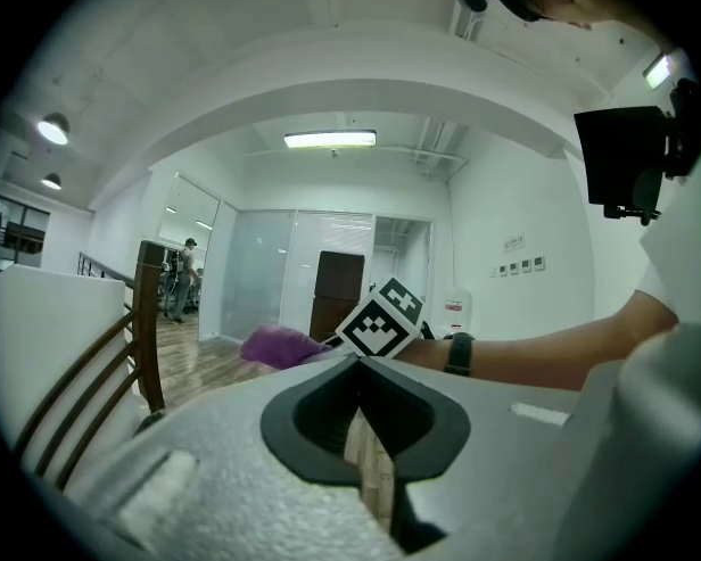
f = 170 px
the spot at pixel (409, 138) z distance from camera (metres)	1.97
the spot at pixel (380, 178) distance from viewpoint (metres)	2.42
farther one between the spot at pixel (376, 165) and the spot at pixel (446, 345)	spot at pixel (376, 165)
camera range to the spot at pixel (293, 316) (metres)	2.46
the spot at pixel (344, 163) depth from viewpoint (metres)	2.49
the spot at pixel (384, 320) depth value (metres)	0.17
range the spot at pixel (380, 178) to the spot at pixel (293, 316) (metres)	2.52
